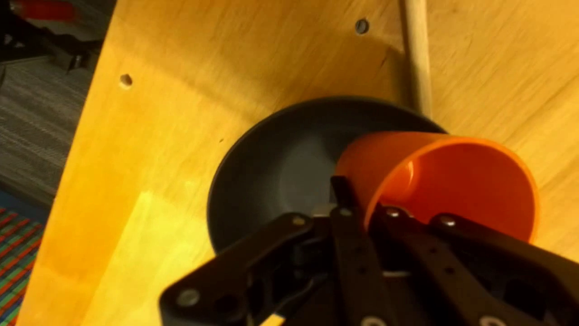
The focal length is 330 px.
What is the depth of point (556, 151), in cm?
24.1
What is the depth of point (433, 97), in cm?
23.4
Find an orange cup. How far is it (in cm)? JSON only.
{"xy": [438, 183], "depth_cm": 19.9}
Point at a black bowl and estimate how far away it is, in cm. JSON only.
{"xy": [294, 177], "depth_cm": 26.9}
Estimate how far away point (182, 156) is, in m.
0.276
